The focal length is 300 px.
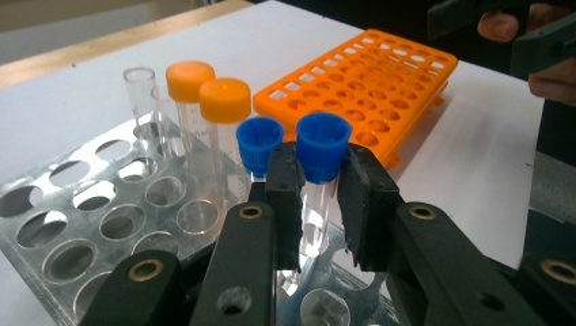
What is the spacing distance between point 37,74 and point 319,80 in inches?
14.38

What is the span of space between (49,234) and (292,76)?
0.742 feet

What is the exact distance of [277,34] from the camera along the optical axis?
0.48 m

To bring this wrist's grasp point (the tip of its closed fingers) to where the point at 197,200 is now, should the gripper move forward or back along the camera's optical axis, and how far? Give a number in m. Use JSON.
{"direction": "forward", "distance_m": 0.031}

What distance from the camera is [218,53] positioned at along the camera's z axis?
0.41 metres

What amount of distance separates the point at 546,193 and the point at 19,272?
54.34 inches

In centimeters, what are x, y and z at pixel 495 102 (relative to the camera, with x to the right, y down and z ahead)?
(26.8, -7.7, 37.5)

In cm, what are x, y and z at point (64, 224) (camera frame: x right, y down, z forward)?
(-9.7, 2.7, 12.8)

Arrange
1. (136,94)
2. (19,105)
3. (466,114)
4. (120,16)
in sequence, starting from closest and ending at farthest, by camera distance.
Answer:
(136,94) → (19,105) → (466,114) → (120,16)

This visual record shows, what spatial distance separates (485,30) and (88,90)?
39.5 cm

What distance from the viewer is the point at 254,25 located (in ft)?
1.63

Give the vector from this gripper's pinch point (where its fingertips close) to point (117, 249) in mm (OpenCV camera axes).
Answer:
(-81, 30, 9)

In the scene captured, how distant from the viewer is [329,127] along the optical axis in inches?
3.32

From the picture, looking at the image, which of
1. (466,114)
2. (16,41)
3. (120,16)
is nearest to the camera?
(466,114)

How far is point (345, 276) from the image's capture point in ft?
0.40

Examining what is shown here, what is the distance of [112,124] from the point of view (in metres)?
0.29

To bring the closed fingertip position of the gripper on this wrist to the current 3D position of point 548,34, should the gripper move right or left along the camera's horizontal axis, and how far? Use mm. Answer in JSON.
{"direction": "right", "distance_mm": 131}

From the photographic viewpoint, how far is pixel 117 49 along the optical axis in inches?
17.22

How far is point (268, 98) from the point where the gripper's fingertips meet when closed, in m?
0.16

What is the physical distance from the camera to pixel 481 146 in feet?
1.01

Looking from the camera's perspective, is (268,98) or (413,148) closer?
(268,98)

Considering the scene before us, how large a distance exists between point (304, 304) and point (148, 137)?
12.6 centimetres

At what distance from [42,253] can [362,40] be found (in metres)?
0.37

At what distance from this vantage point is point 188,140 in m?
0.14

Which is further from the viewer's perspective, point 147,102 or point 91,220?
point 147,102

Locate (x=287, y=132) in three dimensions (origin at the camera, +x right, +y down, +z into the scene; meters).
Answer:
(0.001, -0.025, 0.250)

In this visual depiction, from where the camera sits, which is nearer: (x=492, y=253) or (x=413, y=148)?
(x=492, y=253)
